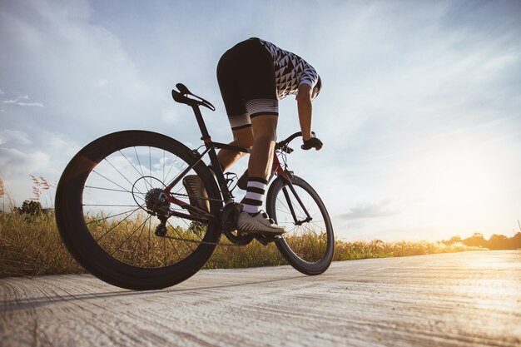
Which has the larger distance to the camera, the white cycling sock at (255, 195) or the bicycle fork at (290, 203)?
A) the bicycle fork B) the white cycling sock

A

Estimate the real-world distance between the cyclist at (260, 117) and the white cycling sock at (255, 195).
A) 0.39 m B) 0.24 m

A

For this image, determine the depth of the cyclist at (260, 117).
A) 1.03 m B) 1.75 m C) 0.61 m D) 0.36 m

B

